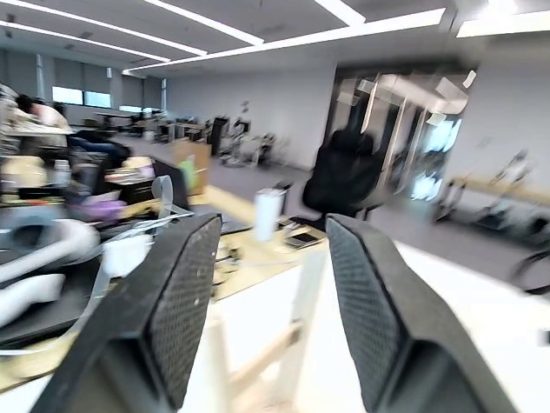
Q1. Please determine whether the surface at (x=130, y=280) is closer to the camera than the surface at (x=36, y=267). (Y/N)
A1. Y.

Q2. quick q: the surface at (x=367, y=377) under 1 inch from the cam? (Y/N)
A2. N.

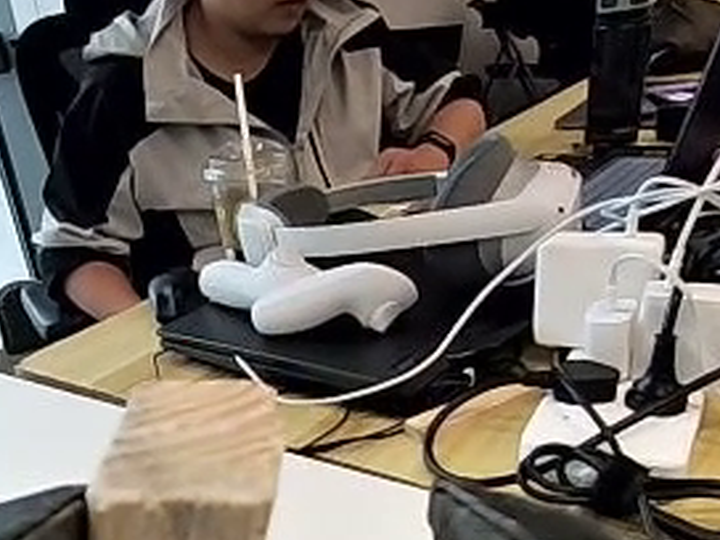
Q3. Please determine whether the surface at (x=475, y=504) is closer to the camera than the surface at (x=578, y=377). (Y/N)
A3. Y.

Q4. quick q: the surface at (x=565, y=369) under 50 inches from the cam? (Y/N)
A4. Y.

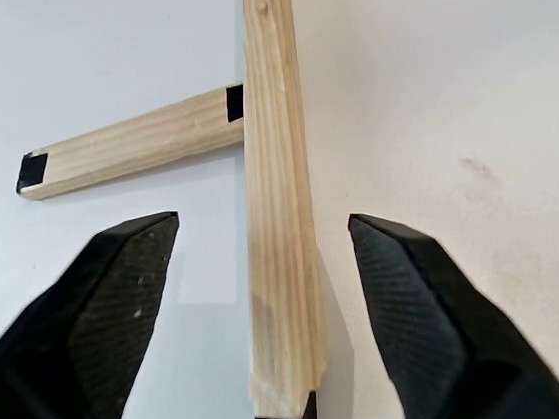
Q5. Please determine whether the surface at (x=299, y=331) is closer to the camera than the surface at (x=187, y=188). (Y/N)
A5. Y.

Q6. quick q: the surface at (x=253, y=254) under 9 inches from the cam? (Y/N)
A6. Y.

